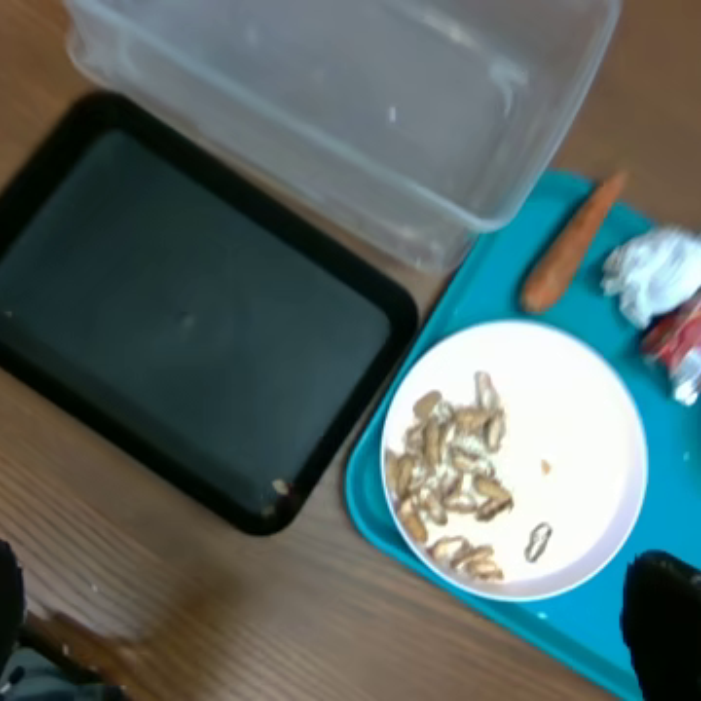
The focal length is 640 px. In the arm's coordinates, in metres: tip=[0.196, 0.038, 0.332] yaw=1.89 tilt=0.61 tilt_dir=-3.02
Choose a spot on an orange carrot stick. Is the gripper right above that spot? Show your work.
Orange carrot stick: pixel (553, 271)
Where the gripper would land: (254, 473)
Gap right in the image ≈ 0.203 m
Gap up in the image ≈ 0.140 m
Image right, in the arm's axes = (cos(yaw), sin(yaw)) = (cos(1.89), sin(1.89)) = (-0.314, 0.949)
Image up, in the arm's axes = (-sin(yaw), cos(yaw)) = (-0.949, -0.314)
Move = gap right × image right + gap up × image up = 0.203 × (-0.314, 0.949) + 0.140 × (-0.949, -0.314) = (-0.197, 0.149) m
New position = tip + move = (0.196, 0.038) + (-0.197, 0.149) = (-0.001, 0.187) m
Distance to move = √((-0.197)² + 0.149²) = 0.247 m
Lined up (within 0.02 m)? 0.247 ≥ 0.02, so no
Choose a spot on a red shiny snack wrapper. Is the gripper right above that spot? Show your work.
Red shiny snack wrapper: pixel (694, 337)
Where the gripper would land: (254, 473)
Gap right in the image ≈ 0.307 m
Gap up in the image ≈ 0.097 m
Image right, in the arm's axes = (cos(yaw), sin(yaw)) = (cos(1.89), sin(1.89)) = (-0.314, 0.949)
Image up, in the arm's axes = (-sin(yaw), cos(yaw)) = (-0.949, -0.314)
Move = gap right × image right + gap up × image up = 0.307 × (-0.314, 0.949) + 0.097 × (-0.949, -0.314) = (-0.188, 0.261) m
New position = tip + move = (0.196, 0.038) + (-0.188, 0.261) = (0.008, 0.299) m
Distance to move = √((-0.188)² + 0.261²) = 0.322 m
Lined up (within 0.02 m)? 0.322 ≥ 0.02, so no
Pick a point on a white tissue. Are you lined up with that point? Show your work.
White tissue: pixel (670, 261)
Where the gripper would land: (254, 473)
Gap right in the image ≈ 0.282 m
Gap up in the image ≈ 0.147 m
Image right, in the arm's axes = (cos(yaw), sin(yaw)) = (cos(1.89), sin(1.89)) = (-0.314, 0.949)
Image up, in the arm's axes = (-sin(yaw), cos(yaw)) = (-0.949, -0.314)
Move = gap right × image right + gap up × image up = 0.282 × (-0.314, 0.949) + 0.147 × (-0.949, -0.314) = (-0.228, 0.221) m
New position = tip + move = (0.196, 0.038) + (-0.228, 0.221) = (-0.032, 0.259) m
Distance to move = √((-0.228)² + 0.221²) = 0.318 m
Lined up (within 0.02 m)? 0.318 ≥ 0.02, so no
